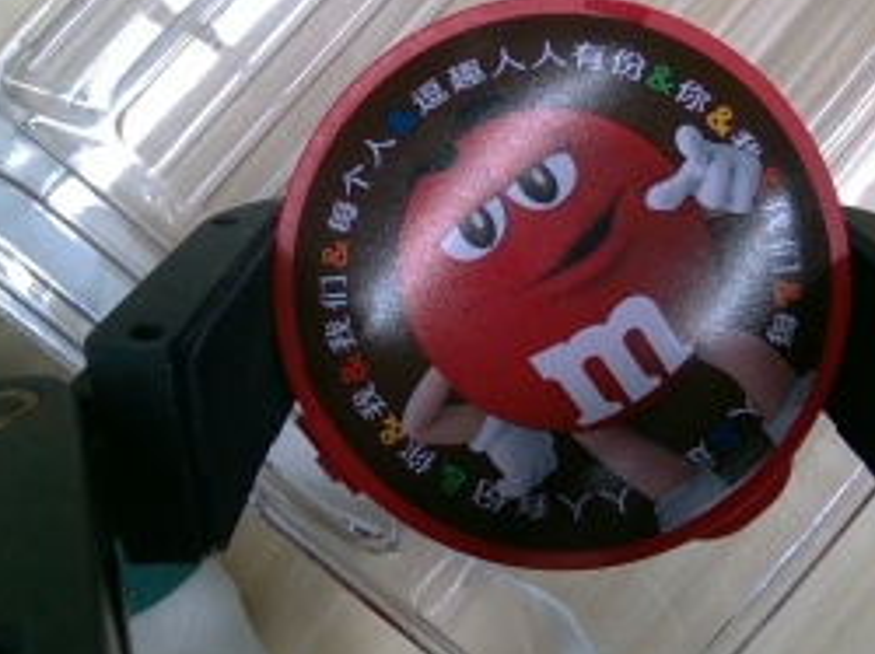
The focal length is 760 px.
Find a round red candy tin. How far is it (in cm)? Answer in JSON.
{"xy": [565, 274], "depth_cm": 8.4}
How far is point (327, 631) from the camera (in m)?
0.165
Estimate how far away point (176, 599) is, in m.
0.125
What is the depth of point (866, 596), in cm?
17.6
